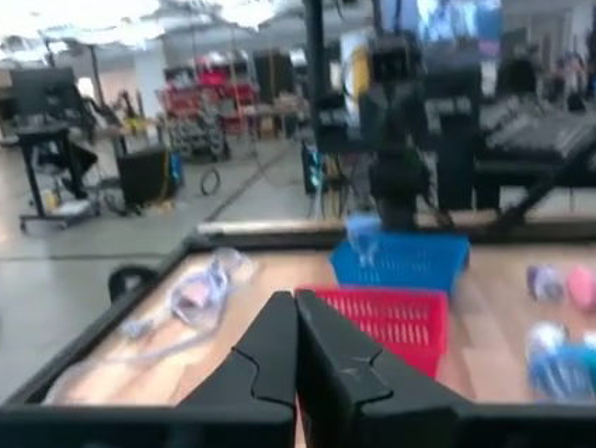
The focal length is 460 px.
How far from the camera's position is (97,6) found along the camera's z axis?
4.65 meters

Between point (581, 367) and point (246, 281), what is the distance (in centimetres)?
41.0

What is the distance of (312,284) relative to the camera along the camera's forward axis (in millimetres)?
643

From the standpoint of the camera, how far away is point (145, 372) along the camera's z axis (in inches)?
18.00

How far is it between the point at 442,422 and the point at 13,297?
3.23m

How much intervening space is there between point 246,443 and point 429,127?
1.840ft

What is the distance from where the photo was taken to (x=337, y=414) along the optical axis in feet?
0.22

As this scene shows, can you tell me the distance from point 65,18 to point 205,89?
65.07 inches

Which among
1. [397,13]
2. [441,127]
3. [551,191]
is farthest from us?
[397,13]

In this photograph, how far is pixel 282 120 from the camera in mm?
5262

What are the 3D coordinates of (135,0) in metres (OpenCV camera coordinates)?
(-1.731, -2.373, 4.682)

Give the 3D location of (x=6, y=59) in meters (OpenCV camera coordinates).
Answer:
(-3.199, -1.806, 4.675)

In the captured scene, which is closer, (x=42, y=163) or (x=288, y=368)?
(x=288, y=368)

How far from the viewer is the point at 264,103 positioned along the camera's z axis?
519.0cm

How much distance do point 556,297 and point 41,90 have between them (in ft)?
12.87

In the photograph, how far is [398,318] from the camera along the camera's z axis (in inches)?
18.86

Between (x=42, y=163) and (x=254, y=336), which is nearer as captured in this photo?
(x=254, y=336)

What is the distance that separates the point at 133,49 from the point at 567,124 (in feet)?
15.59

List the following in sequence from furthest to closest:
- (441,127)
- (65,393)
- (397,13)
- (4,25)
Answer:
(4,25), (397,13), (441,127), (65,393)

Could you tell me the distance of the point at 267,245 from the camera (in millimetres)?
777

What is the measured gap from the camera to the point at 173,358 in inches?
18.94

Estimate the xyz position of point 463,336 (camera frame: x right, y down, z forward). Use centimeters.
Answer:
(17.0, 11.7, 48.7)

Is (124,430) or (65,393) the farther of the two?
(65,393)
